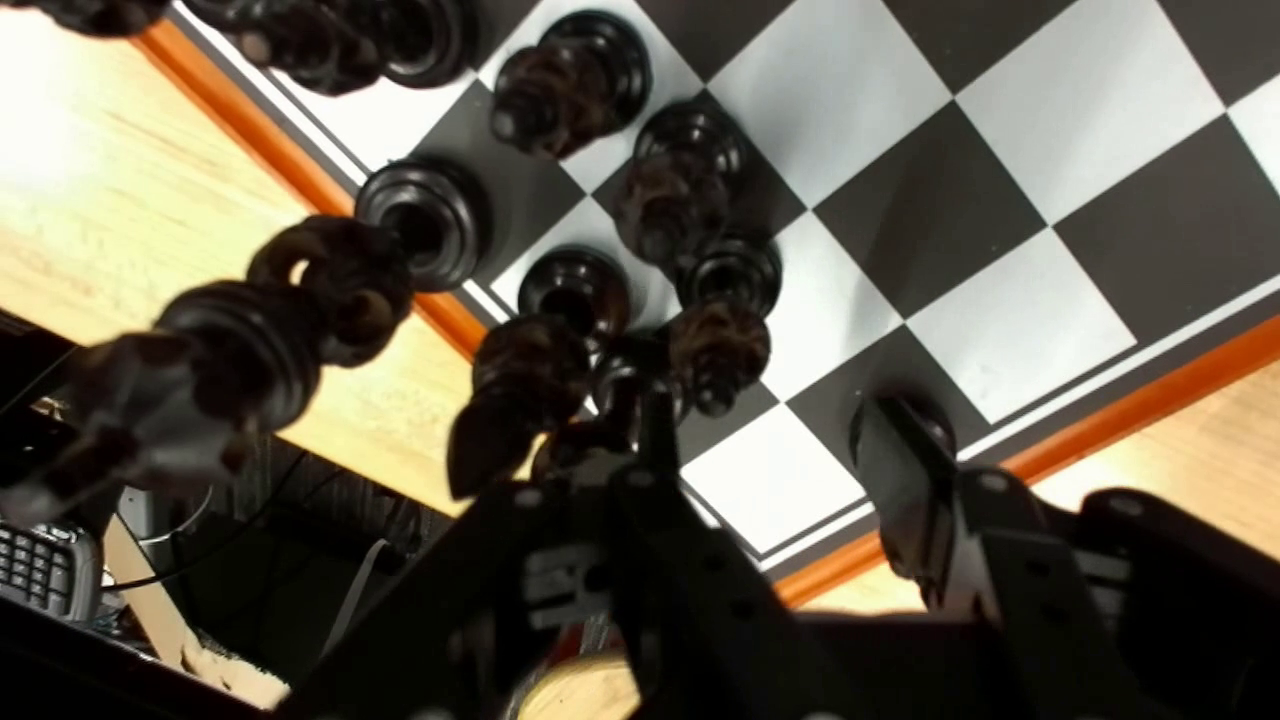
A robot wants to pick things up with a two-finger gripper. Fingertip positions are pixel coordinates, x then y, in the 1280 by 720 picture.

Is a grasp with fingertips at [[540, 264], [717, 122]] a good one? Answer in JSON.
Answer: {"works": false, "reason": "misses"}

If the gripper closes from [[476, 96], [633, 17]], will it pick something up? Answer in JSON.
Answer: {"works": true}

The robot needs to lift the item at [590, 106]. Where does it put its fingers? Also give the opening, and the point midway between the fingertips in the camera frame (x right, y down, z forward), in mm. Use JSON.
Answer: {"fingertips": [[502, 150], [642, 20]], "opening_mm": 38, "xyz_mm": [-14, -53, 143]}

